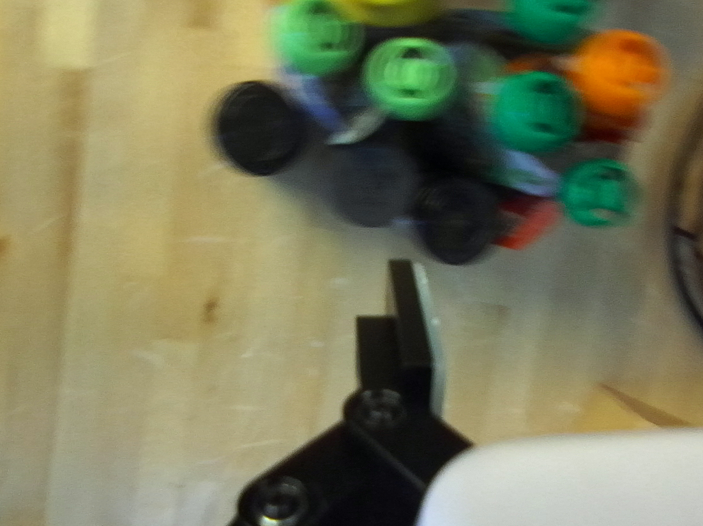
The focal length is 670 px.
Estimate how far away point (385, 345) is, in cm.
14.3
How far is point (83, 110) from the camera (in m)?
0.410
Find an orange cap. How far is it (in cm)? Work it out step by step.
Location: (619, 78)
Edges: (580, 98), (665, 63)
Size in pixels = √((665 − 580)² + (98 − 63)²) = 92 px
Real size ≈ 3.6 cm
Depth = focal length × real size ÷ size in pixels = 670 × 3.6 ÷ 92 = 26.2 cm
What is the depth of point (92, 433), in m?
0.446
